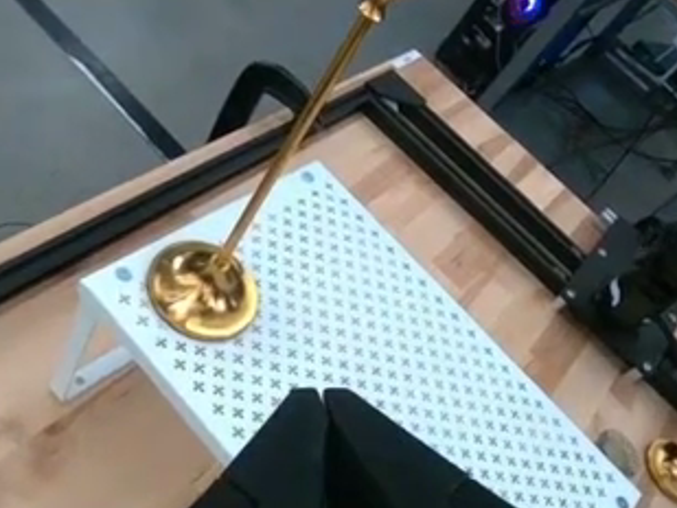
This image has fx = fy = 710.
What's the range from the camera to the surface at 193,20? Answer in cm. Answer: About 242.1 centimetres from the camera.
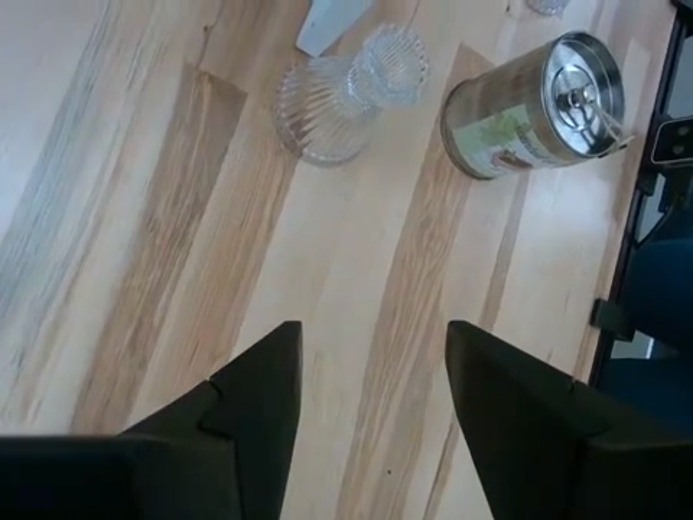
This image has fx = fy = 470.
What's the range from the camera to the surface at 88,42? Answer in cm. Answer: About 24.1 centimetres from the camera.
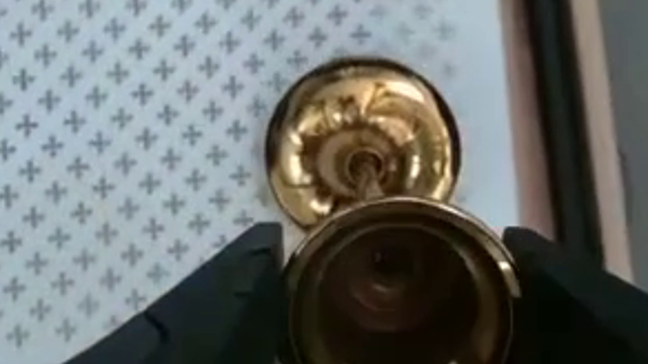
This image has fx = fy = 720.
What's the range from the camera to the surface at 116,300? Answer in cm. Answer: About 25.5 centimetres from the camera.
